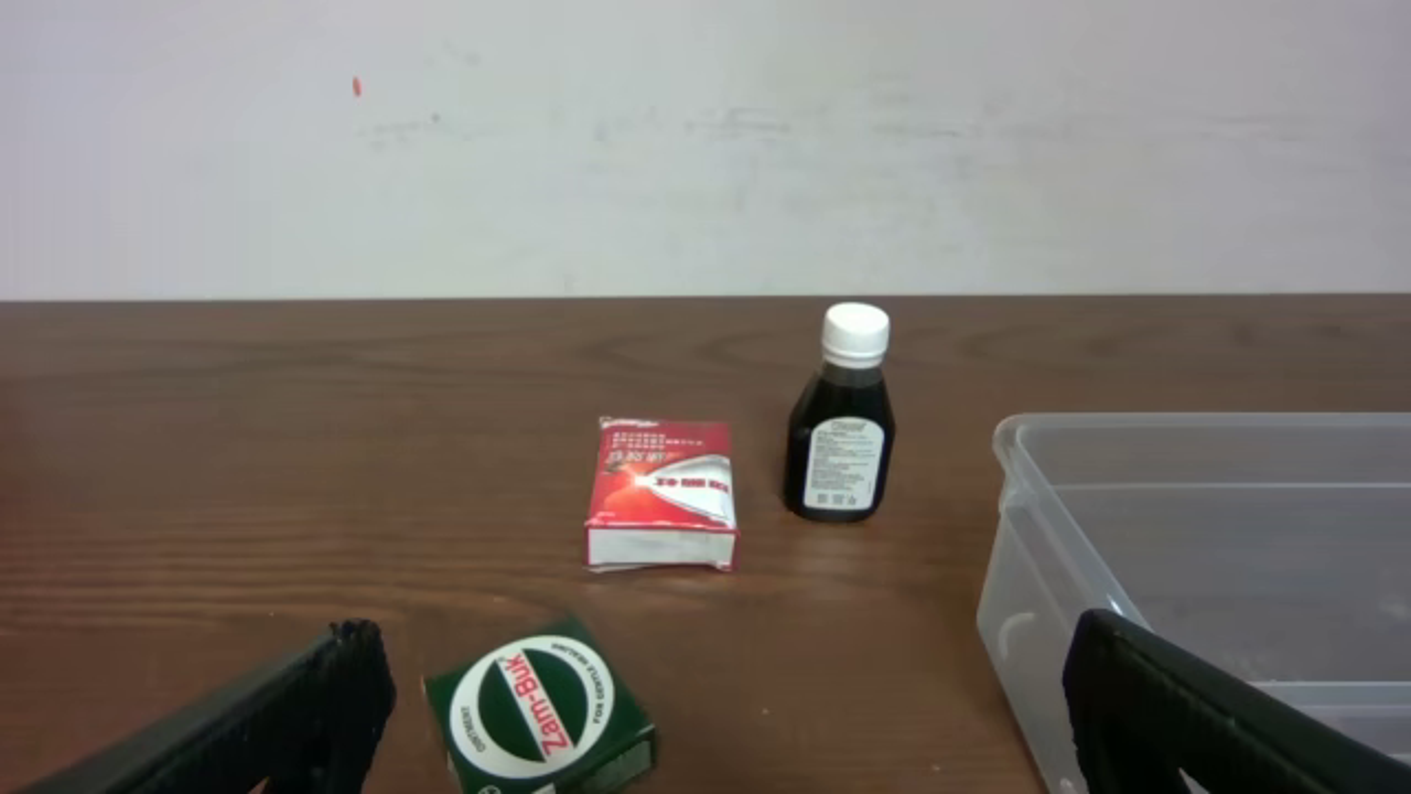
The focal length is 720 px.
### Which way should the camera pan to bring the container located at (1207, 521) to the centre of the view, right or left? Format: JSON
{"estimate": "right"}

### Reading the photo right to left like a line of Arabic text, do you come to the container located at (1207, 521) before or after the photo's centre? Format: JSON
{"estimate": "before"}

